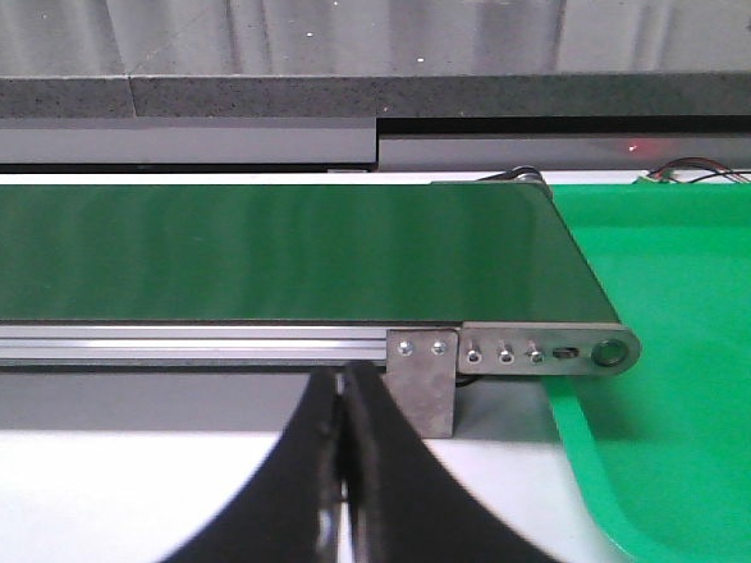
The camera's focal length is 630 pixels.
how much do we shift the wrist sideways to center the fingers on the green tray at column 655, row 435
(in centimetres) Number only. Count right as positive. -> +15.4
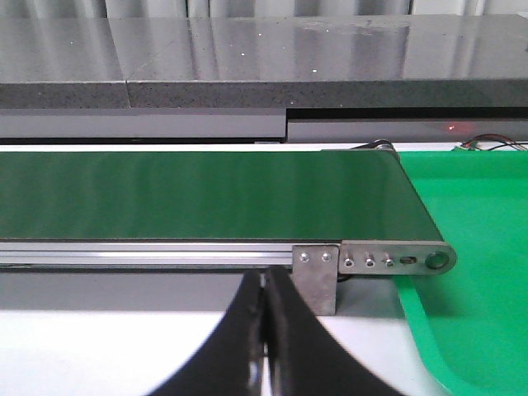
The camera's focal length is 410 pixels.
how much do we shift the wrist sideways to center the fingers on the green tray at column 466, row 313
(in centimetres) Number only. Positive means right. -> +15.4
